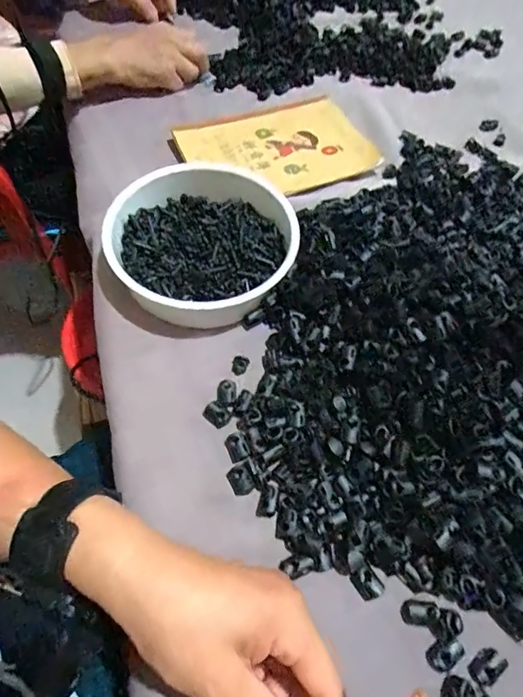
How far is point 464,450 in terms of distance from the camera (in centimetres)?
30.5

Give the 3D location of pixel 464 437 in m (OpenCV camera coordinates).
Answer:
(0.137, 0.060, 0.307)

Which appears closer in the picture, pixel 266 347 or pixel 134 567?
pixel 134 567

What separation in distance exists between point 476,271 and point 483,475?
0.168 meters

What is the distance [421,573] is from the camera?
0.965ft

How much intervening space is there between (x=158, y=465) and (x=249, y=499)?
0.069m

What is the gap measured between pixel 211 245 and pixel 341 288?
0.400ft

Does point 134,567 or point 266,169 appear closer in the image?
point 134,567

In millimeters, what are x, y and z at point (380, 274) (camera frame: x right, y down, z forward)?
(97, -61, 371)

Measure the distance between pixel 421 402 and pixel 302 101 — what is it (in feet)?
1.478

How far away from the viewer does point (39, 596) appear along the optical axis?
0.239 m

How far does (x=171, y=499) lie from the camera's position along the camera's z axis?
315 mm

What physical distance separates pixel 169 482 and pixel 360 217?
0.290 meters

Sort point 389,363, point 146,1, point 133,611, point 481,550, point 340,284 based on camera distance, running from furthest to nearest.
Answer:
point 146,1 > point 340,284 > point 389,363 > point 481,550 > point 133,611

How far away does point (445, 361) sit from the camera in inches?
12.89

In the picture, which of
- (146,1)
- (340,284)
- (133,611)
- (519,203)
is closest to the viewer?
(133,611)

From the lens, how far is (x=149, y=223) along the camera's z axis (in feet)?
1.370

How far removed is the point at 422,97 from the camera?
24.23 inches

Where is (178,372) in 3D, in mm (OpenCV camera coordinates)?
(-67, 19, 367)

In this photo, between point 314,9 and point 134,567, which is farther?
point 314,9

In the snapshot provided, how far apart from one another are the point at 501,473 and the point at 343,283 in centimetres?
18.1

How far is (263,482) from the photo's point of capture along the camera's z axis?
1.065 ft

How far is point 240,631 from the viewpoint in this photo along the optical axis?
0.215m
